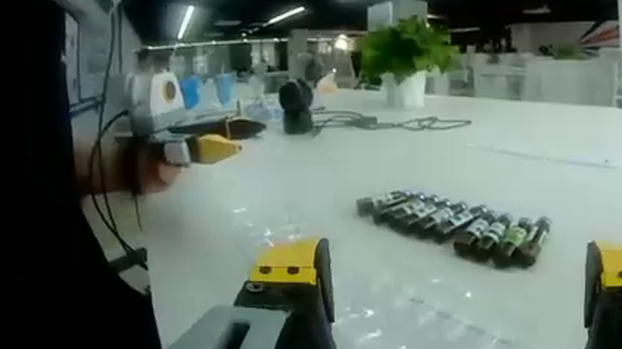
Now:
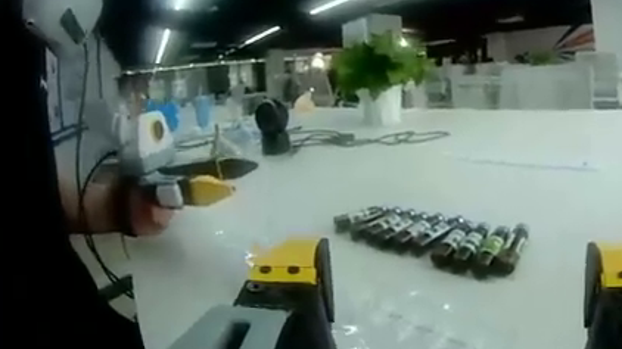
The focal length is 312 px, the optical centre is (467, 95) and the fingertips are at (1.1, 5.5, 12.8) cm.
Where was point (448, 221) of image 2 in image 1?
[472, 210]
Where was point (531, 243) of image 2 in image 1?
[553, 236]
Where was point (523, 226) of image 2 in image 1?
[546, 219]
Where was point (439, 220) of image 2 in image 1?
[463, 208]
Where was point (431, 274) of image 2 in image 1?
[453, 261]
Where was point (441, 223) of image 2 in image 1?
[464, 211]
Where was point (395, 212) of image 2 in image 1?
[419, 198]
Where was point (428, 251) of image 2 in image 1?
[450, 238]
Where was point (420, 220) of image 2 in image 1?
[444, 207]
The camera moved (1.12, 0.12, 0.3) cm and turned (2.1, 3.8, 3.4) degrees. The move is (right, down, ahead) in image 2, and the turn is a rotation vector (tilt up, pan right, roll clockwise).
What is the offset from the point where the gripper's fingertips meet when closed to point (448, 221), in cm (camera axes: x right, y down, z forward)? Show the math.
Match in image 1: (472, 210)
Lens distortion: too large to triangulate
Estimated depth ≈ 30.6 cm
Right of the camera ≈ -1.9 cm
Down from the camera ≈ 13.2 cm
From the fingertips = (right, down, depth) - fingertips = (-1.9, 13.2, 30.6) - (1.1, 5.5, 12.8) = (-3.0, 7.7, 17.8) cm
Between the fingers? no
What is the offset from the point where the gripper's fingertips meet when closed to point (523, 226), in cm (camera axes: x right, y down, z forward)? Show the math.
Match in image 1: (546, 219)
Lens distortion: too large to triangulate
Estimated depth ≈ 28.5 cm
Right of the camera ≈ 5.6 cm
Down from the camera ≈ 12.9 cm
From the fingertips = (right, down, depth) - fingertips = (5.6, 12.9, 28.5) - (1.1, 5.5, 12.8) = (4.5, 7.4, 15.7) cm
Between the fingers? no
